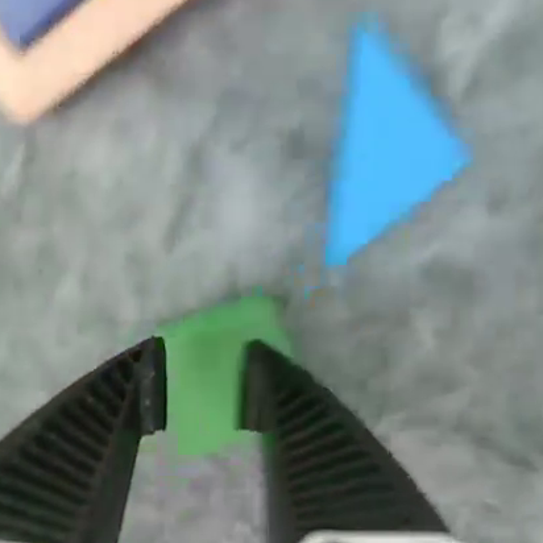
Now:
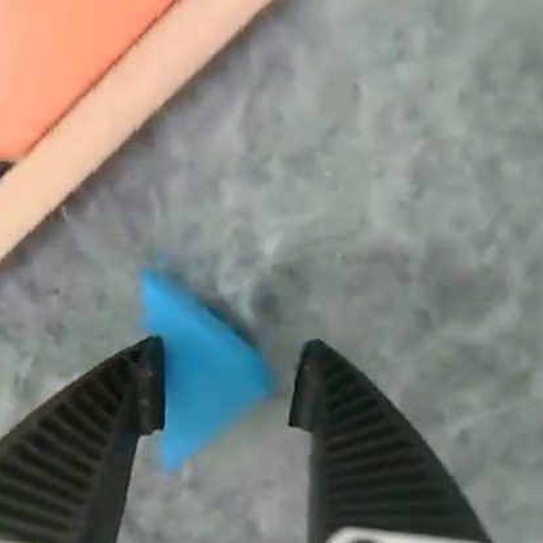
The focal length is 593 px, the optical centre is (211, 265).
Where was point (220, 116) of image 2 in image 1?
out of view
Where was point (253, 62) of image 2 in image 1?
out of view
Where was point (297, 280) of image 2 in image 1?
[516, 64]
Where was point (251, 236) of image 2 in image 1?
[482, 1]
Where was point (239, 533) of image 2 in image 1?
[370, 359]
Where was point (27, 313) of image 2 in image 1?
[215, 64]
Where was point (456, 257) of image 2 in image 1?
out of view
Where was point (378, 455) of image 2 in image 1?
on the gripper
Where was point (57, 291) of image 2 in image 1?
[253, 43]
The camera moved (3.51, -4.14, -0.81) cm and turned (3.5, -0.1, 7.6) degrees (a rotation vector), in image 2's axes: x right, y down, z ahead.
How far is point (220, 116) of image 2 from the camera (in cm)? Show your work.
In image 1: out of view, so can't triangulate
Depth ≈ 11.0 cm
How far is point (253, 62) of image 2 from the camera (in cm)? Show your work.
In image 1: out of view, so can't triangulate
Depth ≈ 10.6 cm
